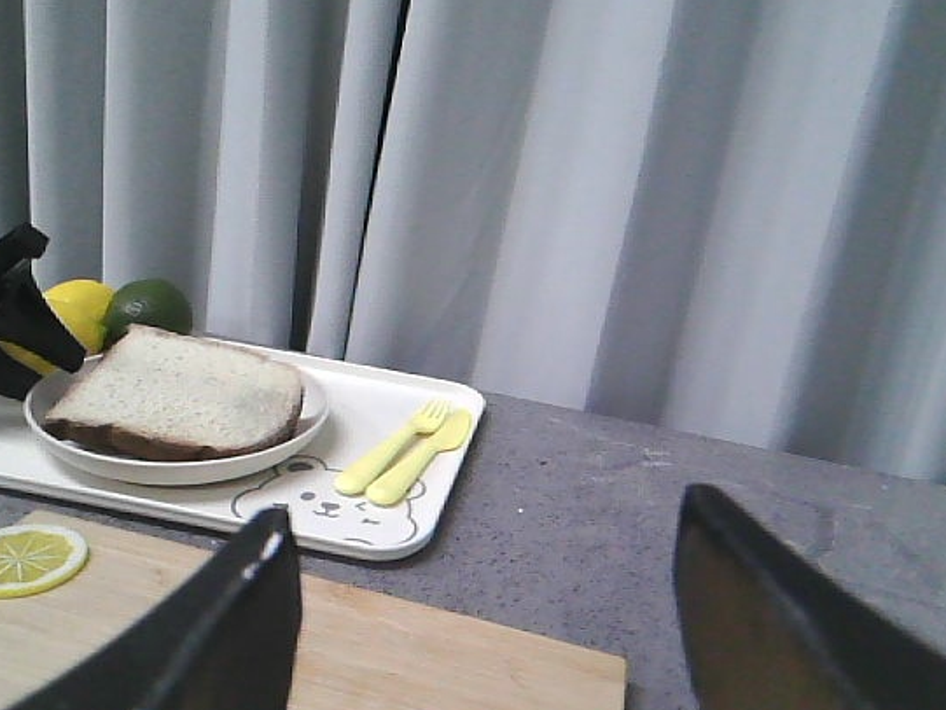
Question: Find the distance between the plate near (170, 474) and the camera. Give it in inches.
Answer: 20.4

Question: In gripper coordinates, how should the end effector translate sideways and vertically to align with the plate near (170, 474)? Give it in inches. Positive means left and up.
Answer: (+7.4, -7.7)

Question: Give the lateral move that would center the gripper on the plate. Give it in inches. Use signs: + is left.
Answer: +7.4

